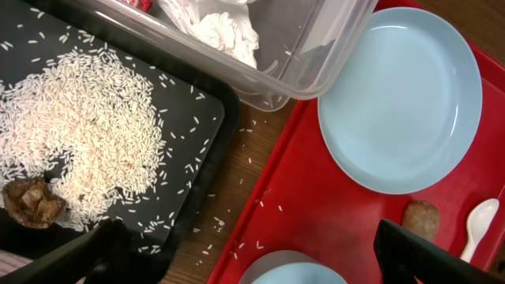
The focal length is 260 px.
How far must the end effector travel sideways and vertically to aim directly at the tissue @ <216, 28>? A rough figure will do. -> left: 31 mm; up: 64 mm
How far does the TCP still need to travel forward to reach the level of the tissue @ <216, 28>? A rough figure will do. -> 167 mm
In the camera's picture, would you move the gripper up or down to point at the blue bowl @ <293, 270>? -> down
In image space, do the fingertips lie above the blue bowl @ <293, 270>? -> yes
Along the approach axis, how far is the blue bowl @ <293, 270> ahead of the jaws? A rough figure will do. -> 82 mm
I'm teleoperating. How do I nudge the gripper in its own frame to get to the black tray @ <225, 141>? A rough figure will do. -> left: 26 mm; down: 34 mm; forward: 148 mm
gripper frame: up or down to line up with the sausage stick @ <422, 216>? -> down
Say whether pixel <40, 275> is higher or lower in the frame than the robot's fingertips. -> lower
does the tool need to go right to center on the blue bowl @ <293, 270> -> yes
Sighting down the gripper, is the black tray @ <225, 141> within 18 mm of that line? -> no
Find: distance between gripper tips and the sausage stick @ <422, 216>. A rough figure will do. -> 253 mm
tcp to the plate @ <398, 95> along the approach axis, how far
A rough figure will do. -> 197 mm
